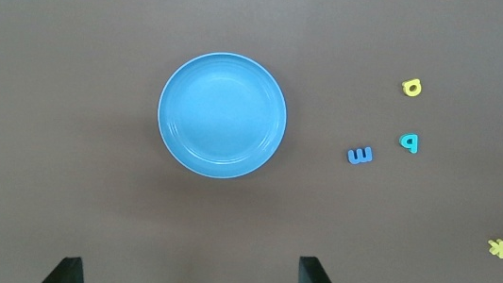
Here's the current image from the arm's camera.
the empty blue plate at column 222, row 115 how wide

Close to 198mm.

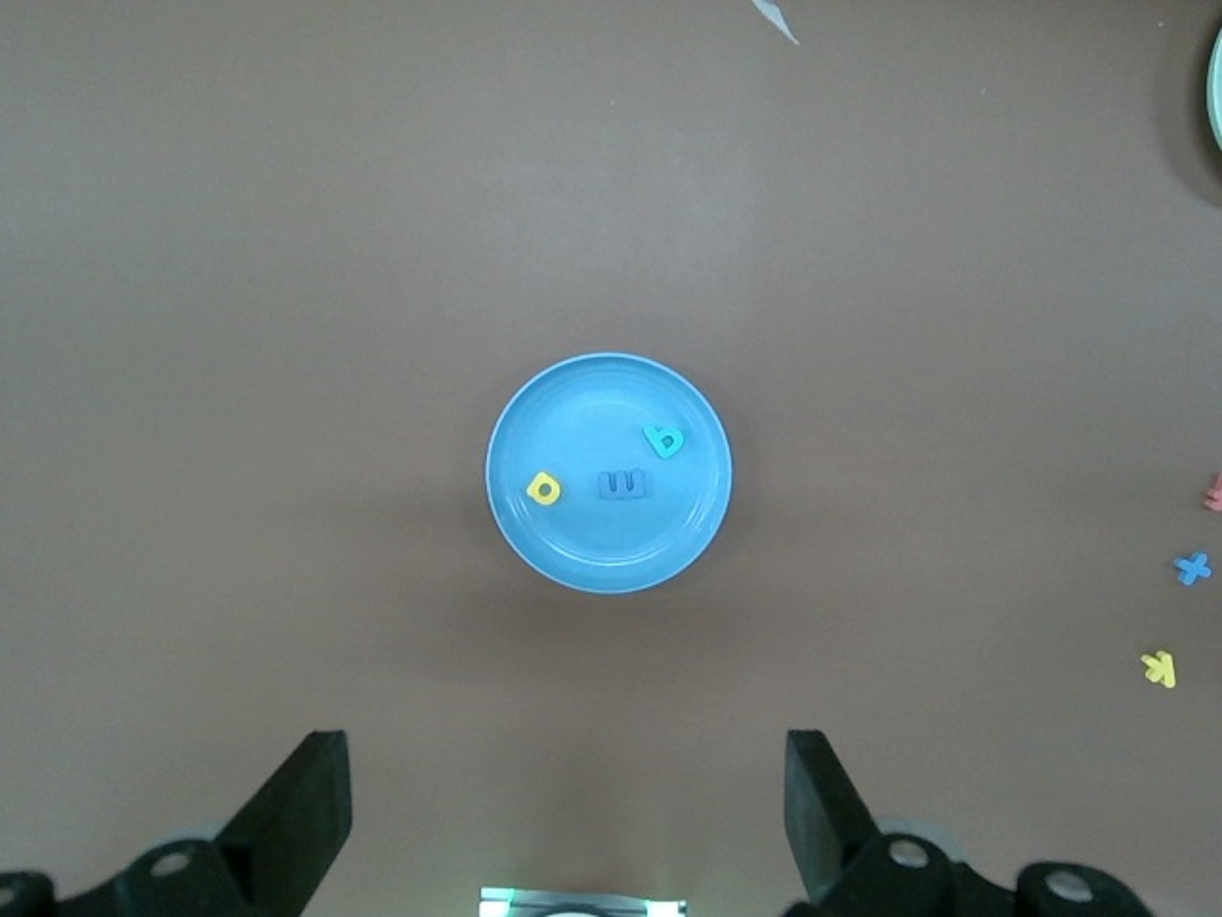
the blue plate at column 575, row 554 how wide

Close to 199mm.

